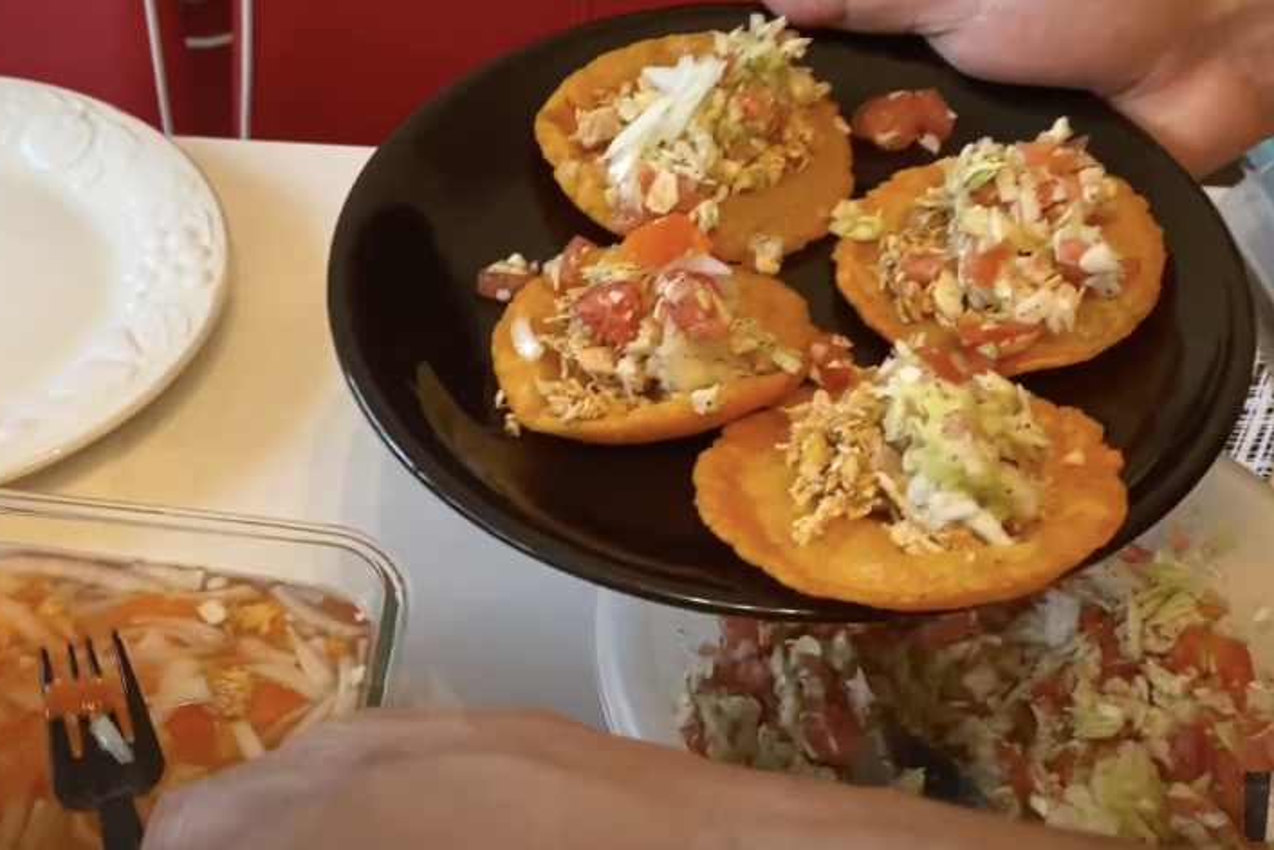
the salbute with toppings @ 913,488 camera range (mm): 480
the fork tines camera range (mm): 444
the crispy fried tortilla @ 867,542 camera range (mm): 476
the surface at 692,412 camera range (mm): 514
